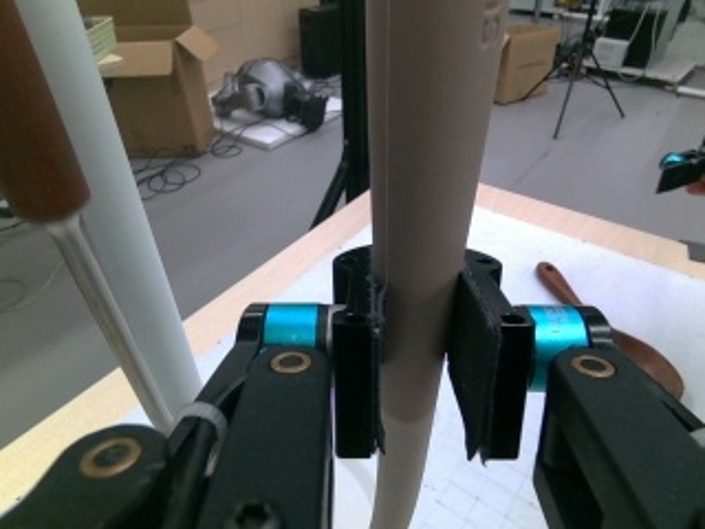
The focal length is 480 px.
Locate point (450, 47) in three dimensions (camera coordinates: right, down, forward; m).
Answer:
(0.013, -0.030, 0.065)

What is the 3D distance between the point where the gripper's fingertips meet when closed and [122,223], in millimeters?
100

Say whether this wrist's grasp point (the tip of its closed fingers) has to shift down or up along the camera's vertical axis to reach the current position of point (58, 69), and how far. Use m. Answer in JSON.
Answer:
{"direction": "up", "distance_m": 0.058}

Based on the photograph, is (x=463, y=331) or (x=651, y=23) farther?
(x=651, y=23)

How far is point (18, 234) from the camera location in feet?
5.917

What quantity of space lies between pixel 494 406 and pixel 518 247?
0.566 meters

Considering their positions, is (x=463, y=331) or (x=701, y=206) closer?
(x=463, y=331)

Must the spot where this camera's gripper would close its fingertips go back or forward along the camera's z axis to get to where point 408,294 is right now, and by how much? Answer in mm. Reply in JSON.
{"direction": "back", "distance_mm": 20}

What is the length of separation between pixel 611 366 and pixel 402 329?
0.042 meters

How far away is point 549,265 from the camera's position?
55.8 cm

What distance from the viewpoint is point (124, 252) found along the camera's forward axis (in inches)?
6.35

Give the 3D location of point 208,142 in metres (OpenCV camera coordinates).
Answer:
(-0.709, -0.603, 2.375)

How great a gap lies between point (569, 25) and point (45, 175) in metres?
4.893

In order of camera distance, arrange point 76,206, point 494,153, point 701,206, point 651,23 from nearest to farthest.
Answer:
point 76,206 → point 701,206 → point 494,153 → point 651,23

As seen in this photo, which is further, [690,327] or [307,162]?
[307,162]

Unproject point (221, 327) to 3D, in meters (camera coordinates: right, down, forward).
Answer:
(-0.139, 0.067, 0.514)

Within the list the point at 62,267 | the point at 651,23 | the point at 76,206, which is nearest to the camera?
the point at 76,206

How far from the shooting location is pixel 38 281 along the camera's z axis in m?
1.587

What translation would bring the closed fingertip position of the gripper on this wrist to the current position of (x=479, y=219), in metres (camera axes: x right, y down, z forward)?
(0.165, -0.070, 0.553)

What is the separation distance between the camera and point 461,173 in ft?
0.254

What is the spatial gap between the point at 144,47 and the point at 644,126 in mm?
2466

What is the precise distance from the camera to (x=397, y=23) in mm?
65

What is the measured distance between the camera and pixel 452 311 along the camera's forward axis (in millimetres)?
102

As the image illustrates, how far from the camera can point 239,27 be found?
9.434 ft

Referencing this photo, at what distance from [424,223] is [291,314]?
0.028 m

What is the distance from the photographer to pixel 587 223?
2.204 ft

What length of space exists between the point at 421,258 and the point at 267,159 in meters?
2.256
